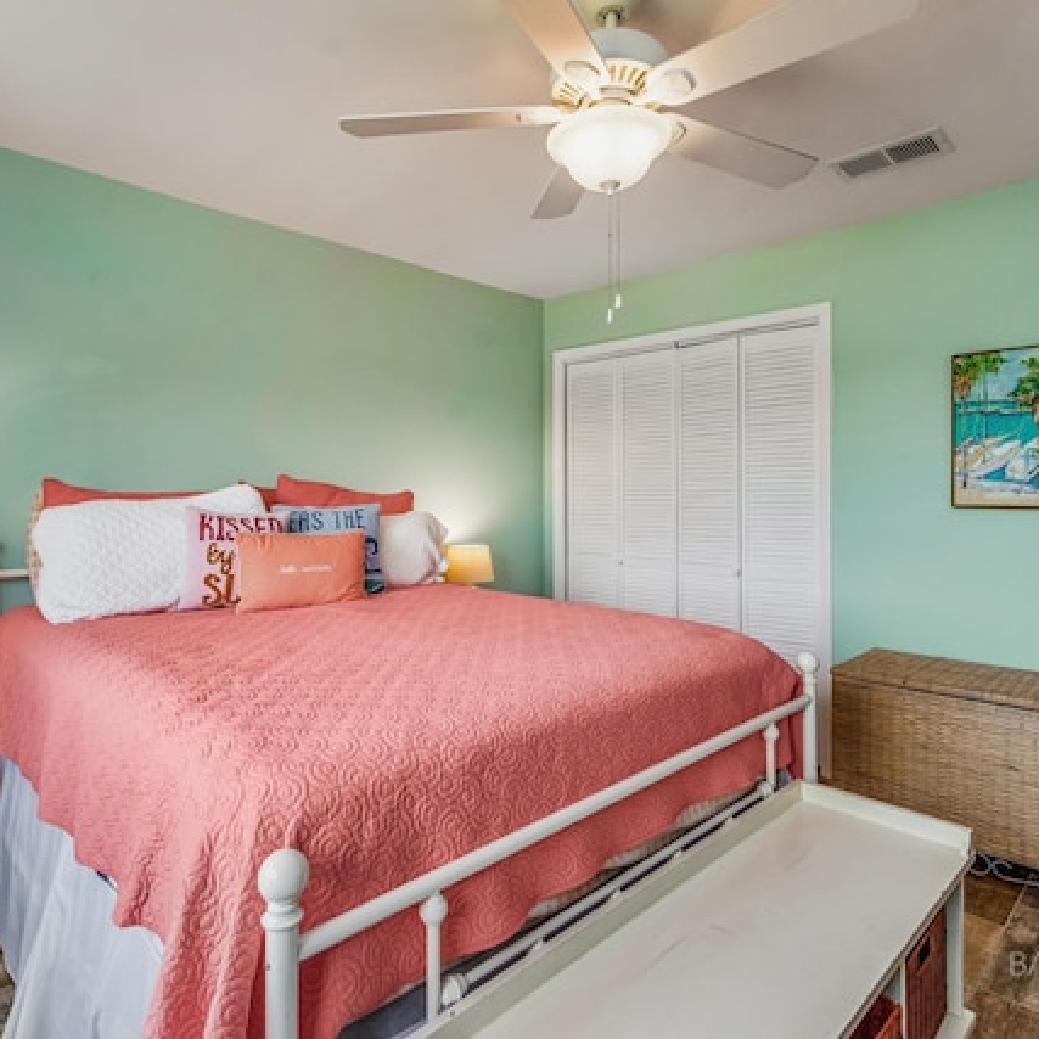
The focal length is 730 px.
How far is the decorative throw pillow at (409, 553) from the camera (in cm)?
304.5
